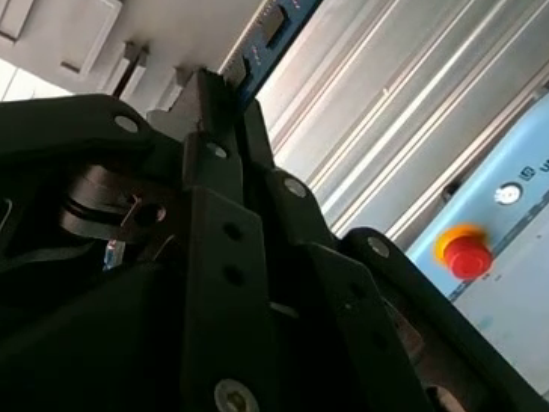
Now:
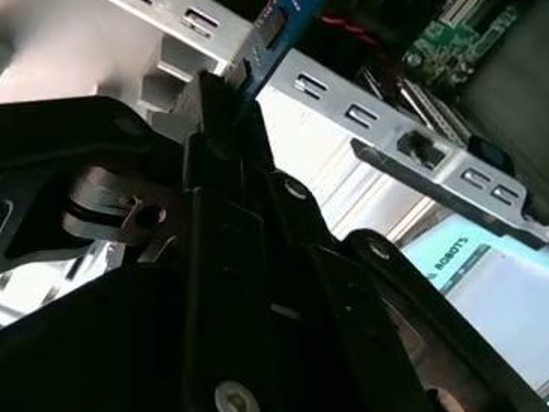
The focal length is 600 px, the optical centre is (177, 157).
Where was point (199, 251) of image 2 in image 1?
on the gripper
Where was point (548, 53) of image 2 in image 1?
out of view
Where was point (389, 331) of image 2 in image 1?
on the gripper
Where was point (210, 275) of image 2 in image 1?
on the gripper
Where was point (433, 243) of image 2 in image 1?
out of view
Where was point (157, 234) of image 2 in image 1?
on the gripper
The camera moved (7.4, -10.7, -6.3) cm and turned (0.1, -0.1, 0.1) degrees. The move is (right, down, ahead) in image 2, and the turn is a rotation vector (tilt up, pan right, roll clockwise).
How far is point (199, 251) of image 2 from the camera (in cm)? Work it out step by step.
Same point in image 1: it moves with the camera, so can't triangulate
Estimated depth: about 8.8 cm
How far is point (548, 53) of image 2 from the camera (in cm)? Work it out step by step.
Same point in image 1: out of view, so can't triangulate
Estimated depth: about 31.9 cm
